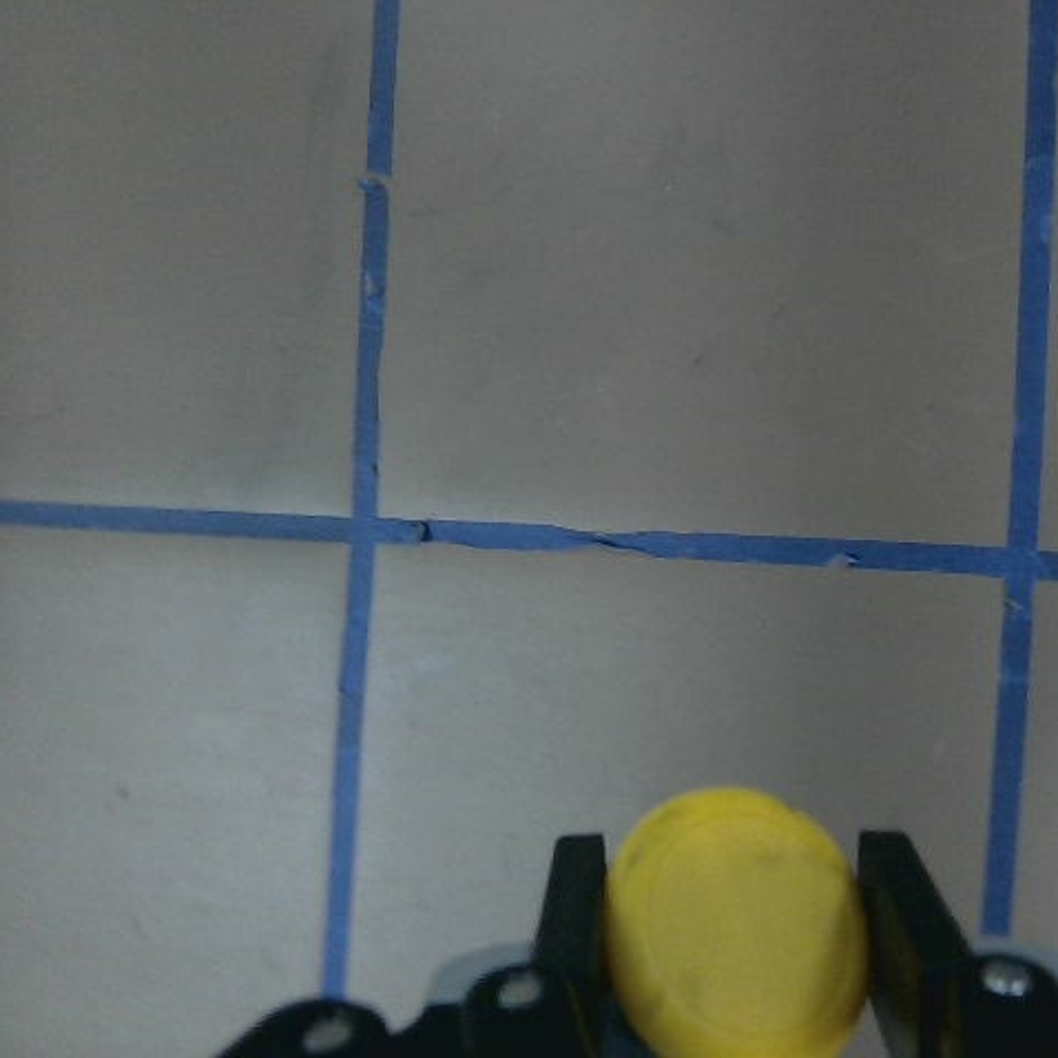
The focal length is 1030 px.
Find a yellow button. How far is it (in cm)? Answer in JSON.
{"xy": [735, 937], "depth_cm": 13.8}
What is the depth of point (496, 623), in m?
0.382
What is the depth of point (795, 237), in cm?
36.3
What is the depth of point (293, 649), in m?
0.395
